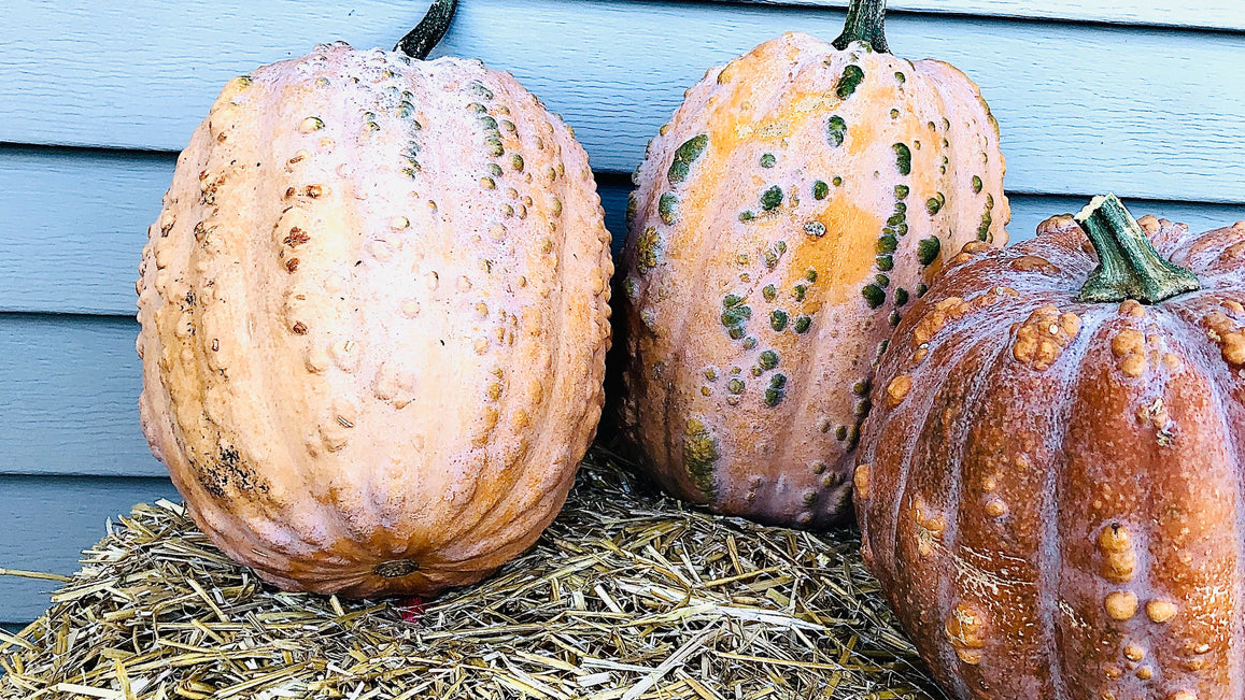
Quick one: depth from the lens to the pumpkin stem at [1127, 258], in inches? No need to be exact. Looks like 28 inches.
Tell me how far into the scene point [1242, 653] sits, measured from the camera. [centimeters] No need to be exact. Estimated at 65 centimeters.
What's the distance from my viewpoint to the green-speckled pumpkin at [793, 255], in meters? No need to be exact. About 0.80 meters from the camera.
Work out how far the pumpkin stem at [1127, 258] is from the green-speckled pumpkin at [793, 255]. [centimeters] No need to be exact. Roughly 19 centimeters in a straight line.
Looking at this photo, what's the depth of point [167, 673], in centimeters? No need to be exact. Its depth is about 71 centimeters.
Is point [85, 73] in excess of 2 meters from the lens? No.
